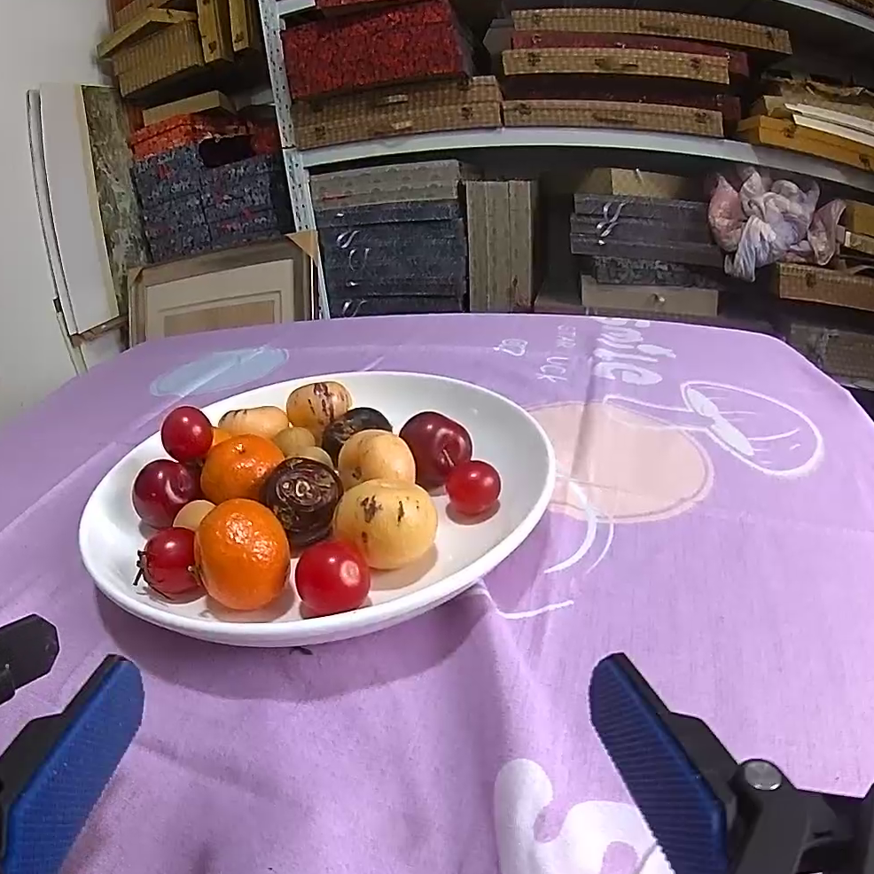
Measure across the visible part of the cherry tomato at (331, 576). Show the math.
Physical size ≈ 3.0 cm
Edge pixels: (295, 584), (369, 569)
Size in pixels = √((369 - 295)² + (584 - 569)²) = 76 px
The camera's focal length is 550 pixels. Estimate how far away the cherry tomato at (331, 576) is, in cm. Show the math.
Distance from the camera = focal length · physical size / size in pixels = 550 · 3.0 / 76 = 21.7 cm
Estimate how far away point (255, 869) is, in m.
0.144
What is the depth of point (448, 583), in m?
0.195
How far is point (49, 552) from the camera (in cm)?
31.7
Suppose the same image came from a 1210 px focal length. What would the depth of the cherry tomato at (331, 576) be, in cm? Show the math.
Distance from the camera = focal length · physical size / size in pixels = 1210 · 3.0 / 76 = 47.8 cm
